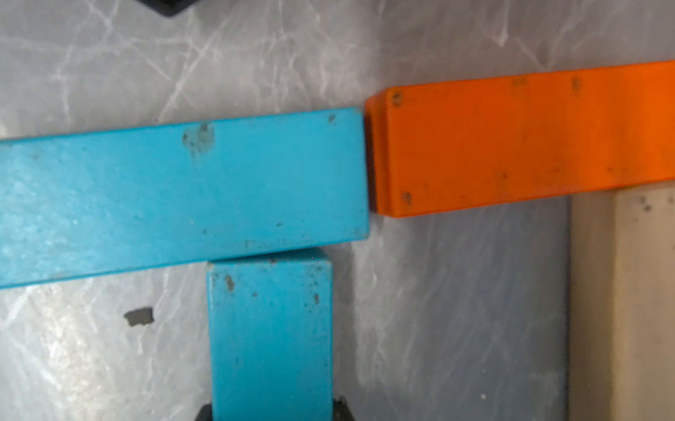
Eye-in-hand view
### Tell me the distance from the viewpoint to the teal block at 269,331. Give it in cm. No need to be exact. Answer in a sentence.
The z-distance from the camera to the teal block at 269,331 is 8 cm.

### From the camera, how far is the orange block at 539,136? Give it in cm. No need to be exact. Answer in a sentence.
From the look of it, the orange block at 539,136 is 10 cm from the camera.

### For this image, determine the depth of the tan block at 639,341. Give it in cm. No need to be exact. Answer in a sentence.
Looking through the camera, the tan block at 639,341 is about 11 cm away.

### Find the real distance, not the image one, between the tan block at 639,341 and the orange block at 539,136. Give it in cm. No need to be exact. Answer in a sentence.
As the crow flies, the tan block at 639,341 to the orange block at 539,136 is 6 cm.

